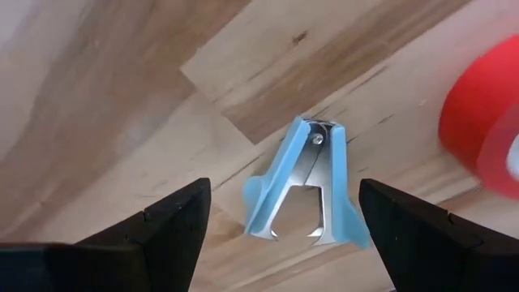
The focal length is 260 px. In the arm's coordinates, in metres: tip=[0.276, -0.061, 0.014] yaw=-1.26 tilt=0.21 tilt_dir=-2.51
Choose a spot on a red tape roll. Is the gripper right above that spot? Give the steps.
Red tape roll: pixel (483, 122)
Spot straight below the gripper: (285, 193)
Error right in the image ≈ 0.064 m
Error up in the image ≈ 0.035 m
Image right, in the arm's axes = (cos(yaw), sin(yaw)) = (cos(-1.26), sin(-1.26)) = (0.306, -0.952)
Image up, in the arm's axes = (-sin(yaw), cos(yaw)) = (0.952, 0.306)
Move = error right · image right + error up · image up = 0.064 · (0.306, -0.952) + 0.035 · (0.952, 0.306) = (0.053, -0.050) m
Target = tip + move = (0.276, -0.061) + (0.053, -0.050) = (0.329, -0.111) m
Length of the move = √(0.053² + (-0.050)²) = 0.073 m
Lined up (within 0.02 m)? 0.073 ≥ 0.02, so no
